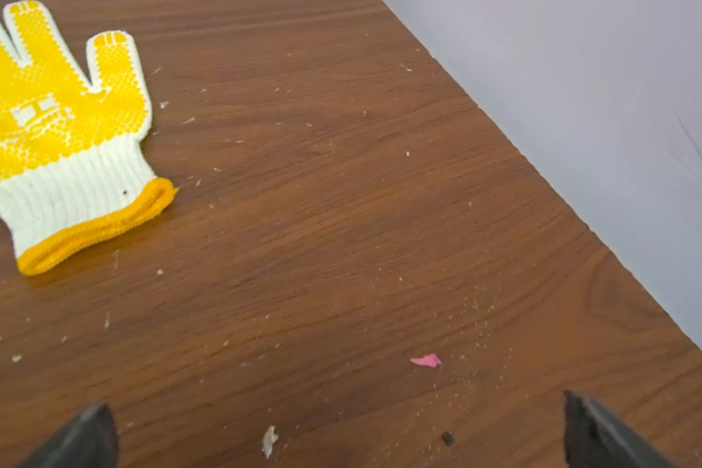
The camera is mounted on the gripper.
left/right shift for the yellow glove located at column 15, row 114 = left: 0.189 m
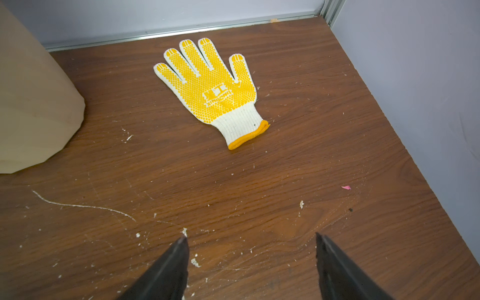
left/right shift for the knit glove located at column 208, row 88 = left: 0.071 m
